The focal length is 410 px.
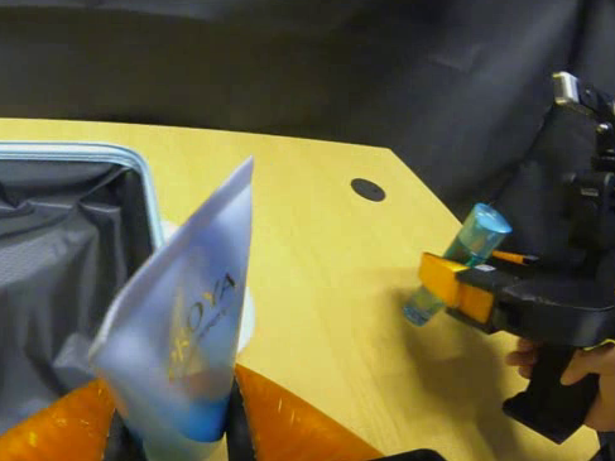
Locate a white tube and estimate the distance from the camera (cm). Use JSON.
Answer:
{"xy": [185, 321], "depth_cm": 8.6}

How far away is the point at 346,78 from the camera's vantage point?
1.864 ft

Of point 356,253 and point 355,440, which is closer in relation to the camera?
point 355,440

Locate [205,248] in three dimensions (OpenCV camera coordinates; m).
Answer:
(-0.022, 0.005, 0.087)

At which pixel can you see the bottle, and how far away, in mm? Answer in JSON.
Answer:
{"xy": [481, 231], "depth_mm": 318}

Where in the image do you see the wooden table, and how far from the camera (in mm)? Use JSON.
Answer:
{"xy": [315, 297], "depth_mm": 382}

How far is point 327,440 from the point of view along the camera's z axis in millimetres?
97

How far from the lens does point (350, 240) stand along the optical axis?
0.47 metres

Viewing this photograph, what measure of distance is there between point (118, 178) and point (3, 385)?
22.6 cm

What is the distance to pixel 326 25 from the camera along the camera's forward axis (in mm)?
486

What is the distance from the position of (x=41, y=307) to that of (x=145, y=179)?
0.469ft

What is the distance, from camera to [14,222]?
279 millimetres

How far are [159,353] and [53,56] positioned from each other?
1.538ft

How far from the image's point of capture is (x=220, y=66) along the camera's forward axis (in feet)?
1.56

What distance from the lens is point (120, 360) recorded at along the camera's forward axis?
7.2 cm

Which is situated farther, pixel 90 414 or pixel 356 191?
pixel 356 191

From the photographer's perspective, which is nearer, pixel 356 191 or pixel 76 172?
pixel 76 172

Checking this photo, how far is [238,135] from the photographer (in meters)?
0.56

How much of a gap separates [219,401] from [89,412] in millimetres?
40

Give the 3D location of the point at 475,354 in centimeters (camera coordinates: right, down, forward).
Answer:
(19.4, 15.2, 40.4)
